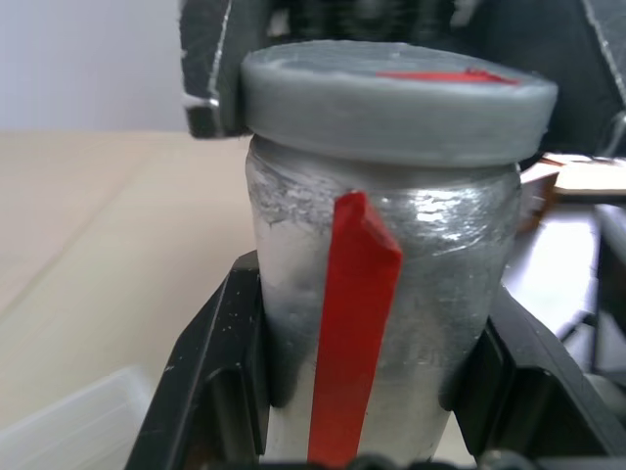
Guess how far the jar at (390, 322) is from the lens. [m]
0.057 m.

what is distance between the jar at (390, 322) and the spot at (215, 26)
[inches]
2.0 in.

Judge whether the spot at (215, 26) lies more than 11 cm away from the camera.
Nope.

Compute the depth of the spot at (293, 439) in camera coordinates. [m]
0.078 m.

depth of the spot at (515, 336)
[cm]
6.3 cm.

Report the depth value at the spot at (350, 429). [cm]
6.8 cm.

